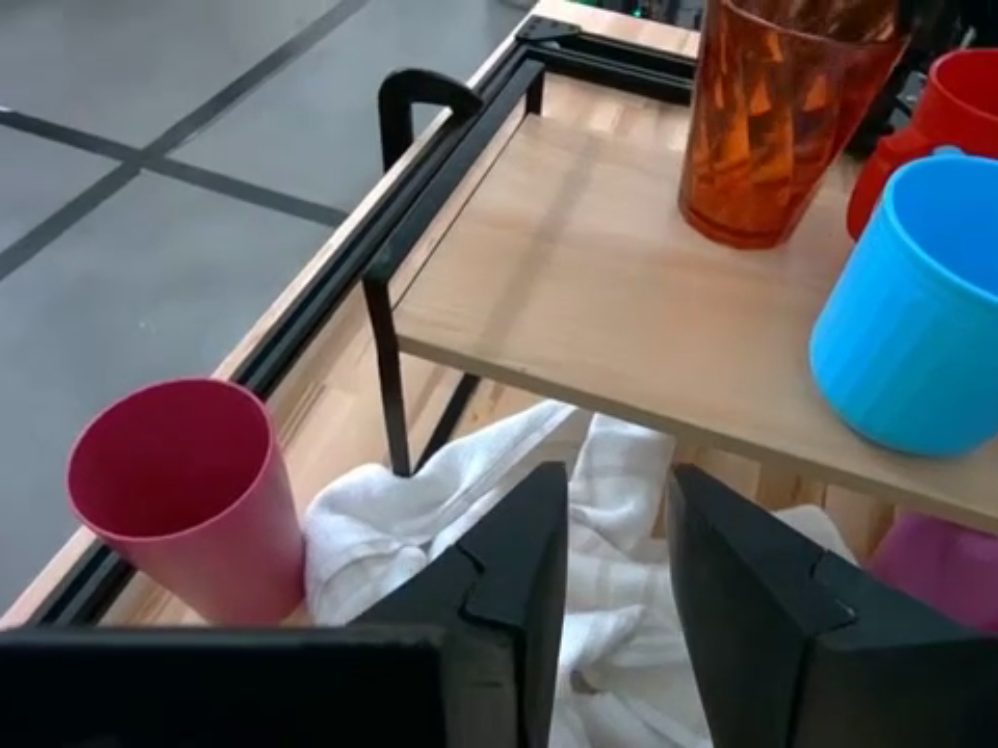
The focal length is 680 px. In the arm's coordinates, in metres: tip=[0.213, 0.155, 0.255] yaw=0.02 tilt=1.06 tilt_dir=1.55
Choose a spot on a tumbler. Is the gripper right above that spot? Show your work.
Tumbler: at (780, 115)
Going straight down, the gripper lands at: (570, 708)
Error right in the image ≈ 0.085 m
Error up in the image ≈ 0.217 m
Image right, in the arm's axes = (cos(yaw), sin(yaw)) = (cos(0.02), sin(0.02)) = (1.000, 0.020)
Image up, in the arm's axes = (-sin(yaw), cos(yaw)) = (-0.020, 1.000)
Move = error right · image right + error up · image up = 0.085 · (1.000, 0.020) + 0.217 · (-0.020, 1.000) = (0.081, 0.219) m
Goal = tip + move = (0.213, 0.155) + (0.081, 0.219) = (0.294, 0.374) m
Length of the move = √(0.081² + 0.219²) = 0.233 m
Lined up (within 0.02 m)? 0.233 ≥ 0.02, so no
